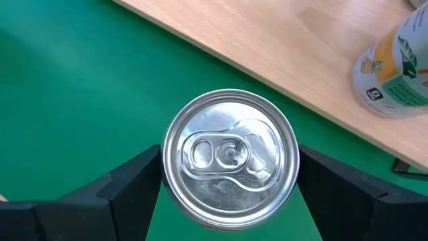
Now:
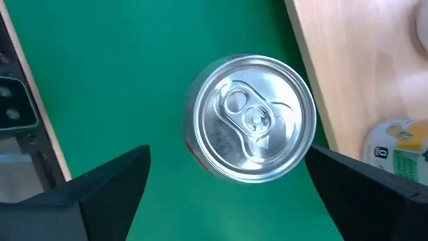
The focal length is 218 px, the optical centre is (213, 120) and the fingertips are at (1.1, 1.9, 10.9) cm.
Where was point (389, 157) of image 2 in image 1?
[384, 94]
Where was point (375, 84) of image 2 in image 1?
[320, 39]
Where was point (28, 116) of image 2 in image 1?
out of view
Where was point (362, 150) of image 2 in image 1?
[360, 102]
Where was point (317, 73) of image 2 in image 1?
[257, 72]
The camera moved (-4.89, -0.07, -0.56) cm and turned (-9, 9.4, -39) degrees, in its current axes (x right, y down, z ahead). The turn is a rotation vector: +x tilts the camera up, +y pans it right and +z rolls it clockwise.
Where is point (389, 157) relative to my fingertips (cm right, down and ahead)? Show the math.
Match in image 1: (384, 94)
Lens distortion: small
Without the rotation = (384, 94) rotated by (9, -9.4, 39) degrees = (325, 157)
Disparity in x = 325 - 389 = -64 px
Pixels from centre = 325 - 213 = 112 px
Depth = (focal length * move right - pixels from centre * move ahead) / disparity = (218 * (-4.89) - 112 * (-0.56)) / (-64) = (-1066.02 - (-62.72)) / (-64) = -1003.3 / (-64) = 15.7 cm
Right of the camera ≈ 12.9 cm
Down from the camera ≈ 2.7 cm
Offset = (right, down, depth) - fingertips = (12.9, 2.7, 15.7) - (1.1, 1.9, 10.9) = (11.8, 0.8, 4.8) cm
If I closed now, would that point be between the fingertips? no
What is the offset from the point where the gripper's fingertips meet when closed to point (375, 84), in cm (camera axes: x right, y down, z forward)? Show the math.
Match in image 1: (320, 39)
Lens distortion: small
Without the rotation = (320, 39) rotated by (9, -9.4, 39) degrees = (320, 82)
Disparity in x = 320 - 375 = -55 px
Pixels from centre = 320 - 213 = 107 px
Depth = (focal length * move right - pixels from centre * move ahead) / disparity = (218 * (-4.89) - 107 * (-0.56)) / (-55) = (-1066.02 - (-59.92)) / (-55) = -1006.1 / (-55) = 18.3 cm
Right of the camera ≈ 13.8 cm
Down from the camera ≈ -3.1 cm
Offset = (right, down, depth) - fingertips = (13.8, -3.1, 18.3) - (1.1, 1.9, 10.9) = (12.7, -5.0, 7.4) cm
If I closed now, would that point be between the fingertips? no
